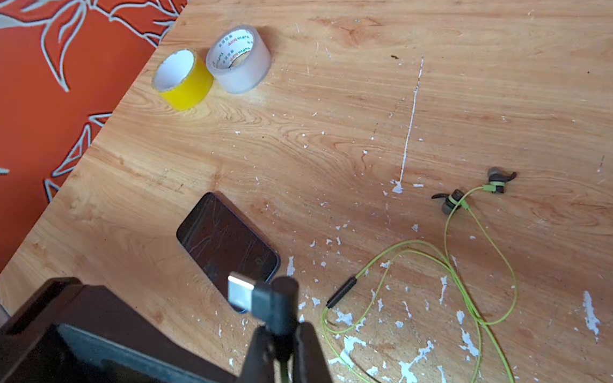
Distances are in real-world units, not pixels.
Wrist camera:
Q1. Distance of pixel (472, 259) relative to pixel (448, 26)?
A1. 28.7 cm

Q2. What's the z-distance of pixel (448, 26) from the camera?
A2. Estimated at 46.3 cm.

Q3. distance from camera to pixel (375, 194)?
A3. Somewhere near 40.4 cm.

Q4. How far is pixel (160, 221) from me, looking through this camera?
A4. About 50.6 cm.

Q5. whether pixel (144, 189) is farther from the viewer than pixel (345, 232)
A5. Yes.

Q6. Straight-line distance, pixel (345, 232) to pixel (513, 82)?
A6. Around 24.0 cm.

